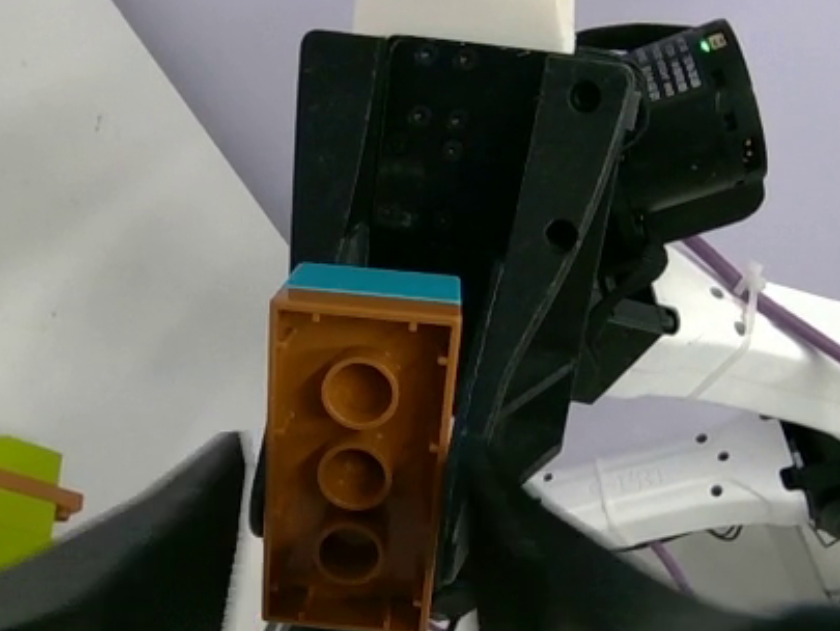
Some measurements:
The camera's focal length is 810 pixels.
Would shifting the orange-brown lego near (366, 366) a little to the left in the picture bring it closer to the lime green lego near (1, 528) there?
Yes.
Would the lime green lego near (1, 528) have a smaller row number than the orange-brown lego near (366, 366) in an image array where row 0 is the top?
No.
